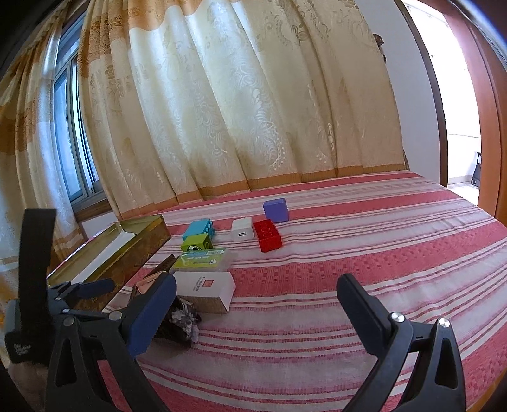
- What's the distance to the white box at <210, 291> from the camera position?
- approximately 0.186 m
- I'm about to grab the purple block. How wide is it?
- approximately 0.041 m
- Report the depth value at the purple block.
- approximately 0.344 m
